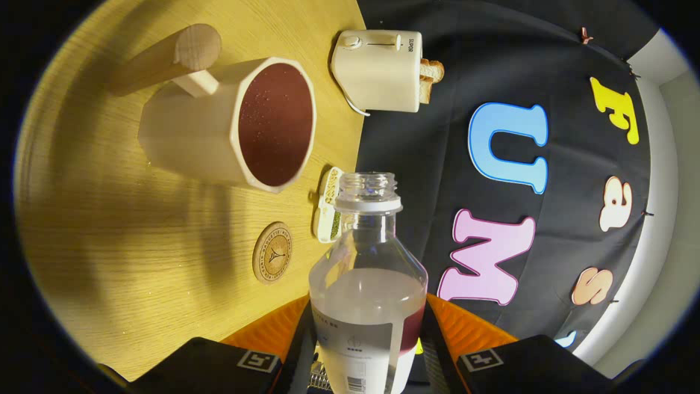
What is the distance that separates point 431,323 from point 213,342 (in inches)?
4.04

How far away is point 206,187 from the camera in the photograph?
0.175m

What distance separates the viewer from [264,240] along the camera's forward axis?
248 mm

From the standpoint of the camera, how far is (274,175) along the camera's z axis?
0.117m

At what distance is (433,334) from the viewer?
0.090m

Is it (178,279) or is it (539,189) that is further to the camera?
(539,189)

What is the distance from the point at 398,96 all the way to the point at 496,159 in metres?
0.444

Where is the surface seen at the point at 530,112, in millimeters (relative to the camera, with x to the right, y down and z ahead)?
(628, -345, 643)

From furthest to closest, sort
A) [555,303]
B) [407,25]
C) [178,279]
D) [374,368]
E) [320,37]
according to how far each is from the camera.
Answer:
1. [407,25]
2. [555,303]
3. [320,37]
4. [178,279]
5. [374,368]

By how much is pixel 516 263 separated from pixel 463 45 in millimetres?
943

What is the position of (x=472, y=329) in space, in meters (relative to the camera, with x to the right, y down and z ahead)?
(0.054, 0.071, 0.087)

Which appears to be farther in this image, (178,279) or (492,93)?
(492,93)

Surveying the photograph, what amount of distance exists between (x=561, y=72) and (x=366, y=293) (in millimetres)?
1190

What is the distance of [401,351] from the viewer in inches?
3.99

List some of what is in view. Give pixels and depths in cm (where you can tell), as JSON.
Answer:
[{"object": "round coaster", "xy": [272, 253], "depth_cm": 26.3}, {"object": "desk", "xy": [113, 229]}, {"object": "toaster", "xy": [377, 70], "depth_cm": 37.2}, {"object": "bottle", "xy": [367, 289], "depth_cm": 9.9}, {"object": "cup", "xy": [239, 125]}]

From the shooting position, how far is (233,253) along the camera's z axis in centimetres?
20.8

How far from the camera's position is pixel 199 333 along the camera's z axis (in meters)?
0.145

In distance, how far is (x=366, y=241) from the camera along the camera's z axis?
110mm
